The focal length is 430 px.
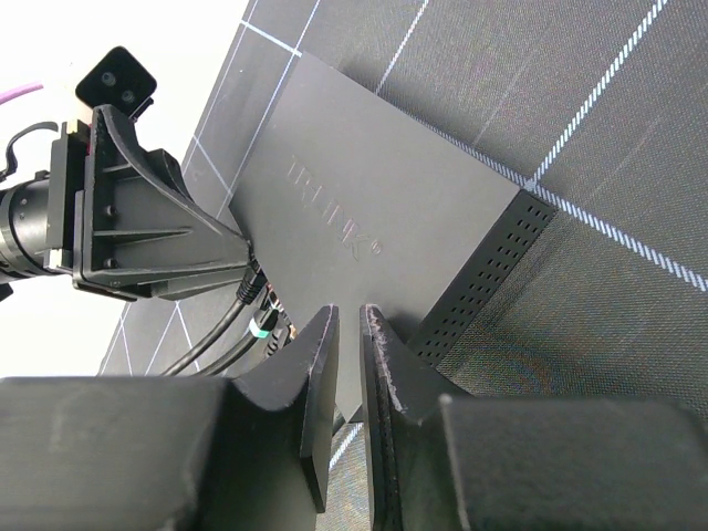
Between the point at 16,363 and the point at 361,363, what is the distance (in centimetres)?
54.6

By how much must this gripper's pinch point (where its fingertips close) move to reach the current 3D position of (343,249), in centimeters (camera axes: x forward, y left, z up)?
(2.1, 0.2, 2.4)

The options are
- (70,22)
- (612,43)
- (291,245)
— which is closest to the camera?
(612,43)

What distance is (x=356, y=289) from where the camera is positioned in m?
0.161

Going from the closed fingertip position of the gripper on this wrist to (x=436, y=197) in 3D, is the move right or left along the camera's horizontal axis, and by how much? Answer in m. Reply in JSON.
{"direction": "right", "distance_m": 0.029}

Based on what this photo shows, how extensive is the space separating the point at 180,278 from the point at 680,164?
237mm

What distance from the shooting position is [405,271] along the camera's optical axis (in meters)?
0.144

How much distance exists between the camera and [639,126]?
0.400 feet

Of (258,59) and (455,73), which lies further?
(258,59)

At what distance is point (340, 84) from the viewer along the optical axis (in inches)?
7.55

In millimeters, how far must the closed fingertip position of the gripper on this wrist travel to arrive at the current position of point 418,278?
29

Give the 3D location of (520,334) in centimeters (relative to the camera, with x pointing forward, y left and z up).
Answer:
(13.7, -5.2, -2.2)

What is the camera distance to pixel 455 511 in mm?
35

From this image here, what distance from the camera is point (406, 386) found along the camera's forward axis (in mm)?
80

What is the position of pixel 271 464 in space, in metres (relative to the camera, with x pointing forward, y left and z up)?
(0.054, 0.011, -0.025)

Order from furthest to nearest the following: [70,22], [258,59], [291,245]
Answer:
[70,22] > [258,59] > [291,245]

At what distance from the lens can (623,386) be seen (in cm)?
11.4

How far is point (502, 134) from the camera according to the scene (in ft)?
0.509

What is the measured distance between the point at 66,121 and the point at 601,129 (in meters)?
0.261

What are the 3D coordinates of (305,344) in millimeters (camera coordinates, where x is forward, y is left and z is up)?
(105, 12, -19)

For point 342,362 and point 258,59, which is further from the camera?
point 258,59

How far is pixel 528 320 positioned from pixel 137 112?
0.282m

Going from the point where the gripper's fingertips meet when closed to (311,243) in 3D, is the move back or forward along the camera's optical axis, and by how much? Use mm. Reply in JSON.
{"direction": "forward", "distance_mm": 37}

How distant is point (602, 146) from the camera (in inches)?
5.06

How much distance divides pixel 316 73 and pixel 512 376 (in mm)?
161

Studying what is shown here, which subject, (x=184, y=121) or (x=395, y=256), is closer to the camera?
(x=395, y=256)

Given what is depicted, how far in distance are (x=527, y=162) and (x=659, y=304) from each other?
0.061 meters
